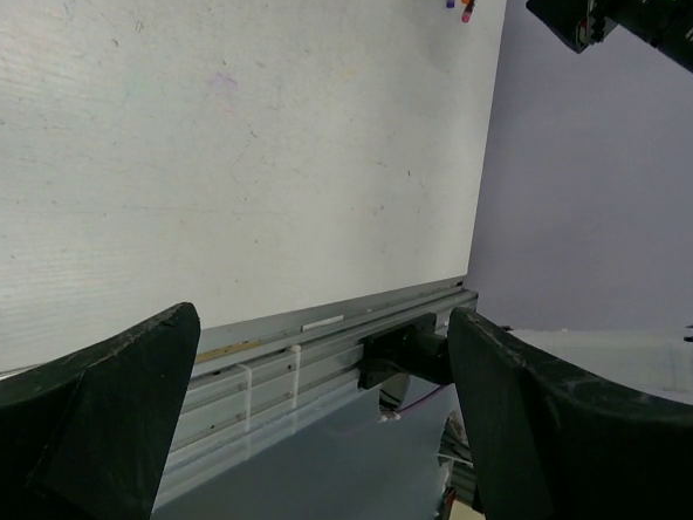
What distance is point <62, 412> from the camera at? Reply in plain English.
Looks like 7.7 cm.
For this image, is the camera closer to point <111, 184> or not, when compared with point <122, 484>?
no
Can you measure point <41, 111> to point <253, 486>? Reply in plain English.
That's roughly 36.9 cm.
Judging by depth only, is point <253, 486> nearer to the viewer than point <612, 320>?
yes
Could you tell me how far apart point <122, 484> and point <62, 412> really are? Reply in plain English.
About 3.1 cm, straight-line.
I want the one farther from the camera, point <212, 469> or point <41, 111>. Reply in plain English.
Point <212, 469> is the more distant one.
